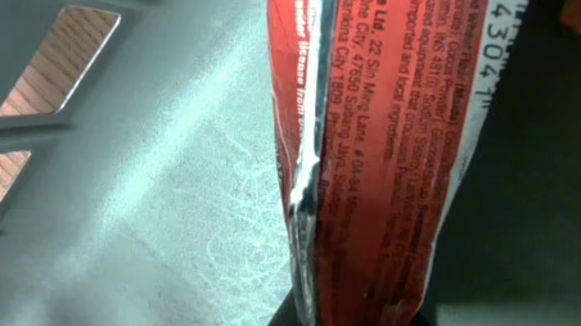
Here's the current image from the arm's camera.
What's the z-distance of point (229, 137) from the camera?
The camera is 10.1 cm from point (229, 137).
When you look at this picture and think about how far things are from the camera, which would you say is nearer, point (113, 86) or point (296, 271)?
Point (296, 271) is the nearer one.
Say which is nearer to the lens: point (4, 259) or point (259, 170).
That would be point (259, 170).
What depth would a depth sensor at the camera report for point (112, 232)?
About 11.9 cm from the camera.
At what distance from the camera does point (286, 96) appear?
About 6.2 cm from the camera.
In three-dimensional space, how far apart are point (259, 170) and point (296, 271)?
About 4.1 cm, straight-line.
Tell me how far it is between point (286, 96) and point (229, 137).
Best guess: 4.1 cm.
